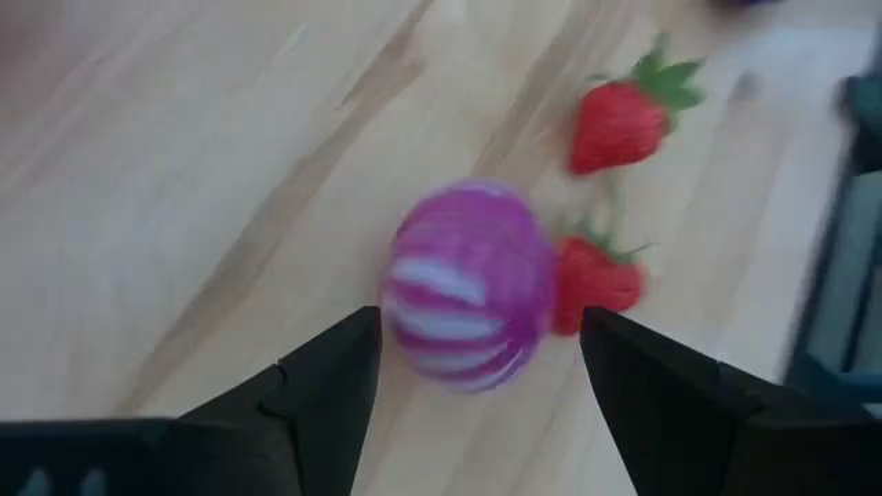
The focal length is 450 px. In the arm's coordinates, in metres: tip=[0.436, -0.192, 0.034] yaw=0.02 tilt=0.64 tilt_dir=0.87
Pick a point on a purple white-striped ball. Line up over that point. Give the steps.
Purple white-striped ball: at (469, 303)
Spot straight below the gripper: (485, 329)
Error right in the image ≈ -0.009 m
Error up in the image ≈ 0.007 m
Image right, in the arm's axes = (cos(yaw), sin(yaw)) = (cos(0.02), sin(0.02)) = (1.000, 0.020)
Image up, in the arm's axes = (-sin(yaw), cos(yaw)) = (-0.020, 1.000)
Move = error right × image right + error up × image up = -0.009 × (1.000, 0.020) + 0.007 × (-0.020, 1.000) = (-0.009, 0.007) m
New position = tip + move = (0.436, -0.192) + (-0.009, 0.007) = (0.427, -0.185) m
Distance to move = √((-0.009)² + 0.007²) = 0.011 m
Lined up already (within 0.02 m)? 0.011 < 0.02, so yes
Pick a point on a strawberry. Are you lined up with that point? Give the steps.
Strawberry: at (594, 276)
Spot straight below the gripper: (485, 329)
Error right in the image ≈ 0.044 m
Error up in the image ≈ 0.015 m
Image right, in the arm's axes = (cos(yaw), sin(yaw)) = (cos(0.02), sin(0.02)) = (1.000, 0.020)
Image up, in the arm's axes = (-sin(yaw), cos(yaw)) = (-0.020, 1.000)
Move = error right × image right + error up × image up = 0.044 × (1.000, 0.020) + 0.015 × (-0.020, 1.000) = (0.044, 0.016) m
New position = tip + move = (0.436, -0.192) + (0.044, 0.016) = (0.480, -0.176) m
Distance to move = √(0.044² + 0.016²) = 0.047 m
Lined up (within 0.02 m)? 0.047 ≥ 0.02, so no
